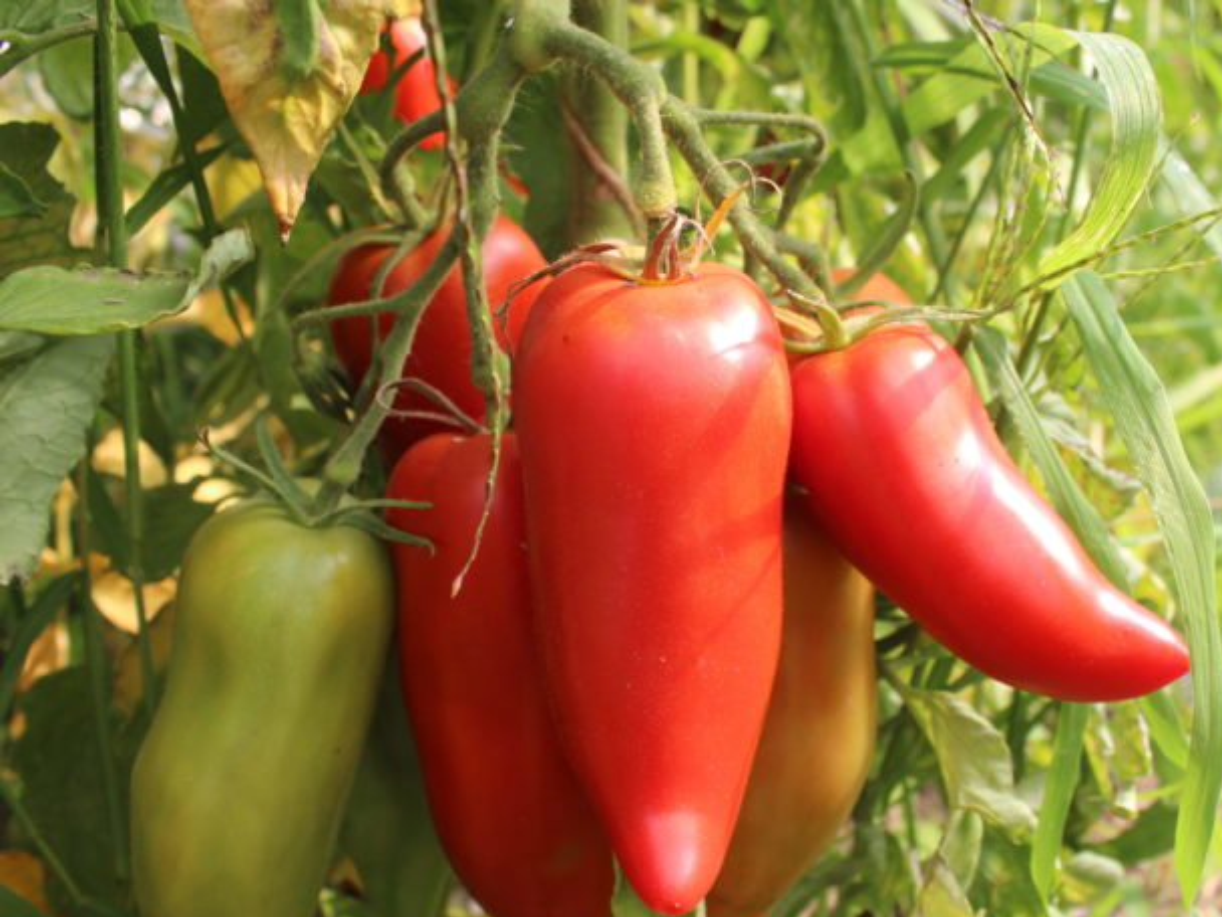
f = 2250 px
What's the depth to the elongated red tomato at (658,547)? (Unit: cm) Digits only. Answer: 42.1
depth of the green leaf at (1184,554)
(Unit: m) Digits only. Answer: 0.457
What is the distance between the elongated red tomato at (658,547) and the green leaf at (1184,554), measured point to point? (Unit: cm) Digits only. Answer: 11.2
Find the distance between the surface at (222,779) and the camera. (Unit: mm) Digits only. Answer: 453
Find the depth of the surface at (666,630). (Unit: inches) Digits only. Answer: 16.6
